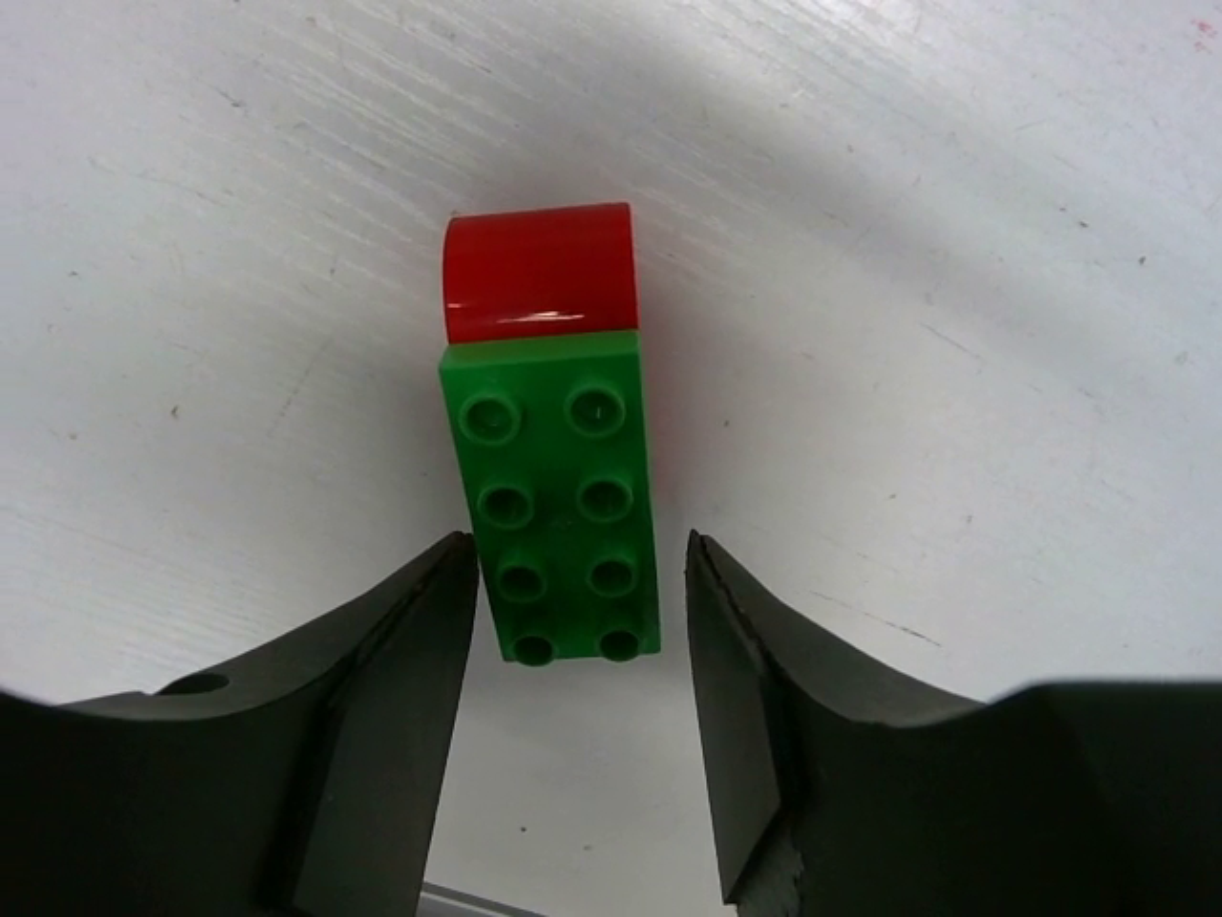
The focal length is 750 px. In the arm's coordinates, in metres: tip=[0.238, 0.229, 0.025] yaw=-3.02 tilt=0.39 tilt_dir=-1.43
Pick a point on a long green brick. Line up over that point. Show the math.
Long green brick: at (545, 409)
Where the gripper would land: (579, 553)
Offset right in the picture ≈ -0.003 m
Offset up in the picture ≈ 0.040 m
Picture right, in the arm's axes = (cos(yaw), sin(yaw)) = (cos(-3.02), sin(-3.02)) = (-0.993, -0.121)
Picture up, in the arm's axes = (-sin(yaw), cos(yaw)) = (0.121, -0.993)
Move = offset right × picture right + offset up × picture up = -0.003 × (-0.993, -0.121) + 0.040 × (0.121, -0.993) = (0.008, -0.039) m
New position = tip + move = (0.238, 0.229) + (0.008, -0.039) = (0.246, 0.190) m
Length of the move = √(0.008² + (-0.039)²) = 0.040 m
Already lined up (within 0.02 m)? 0.040 ≥ 0.02, so no
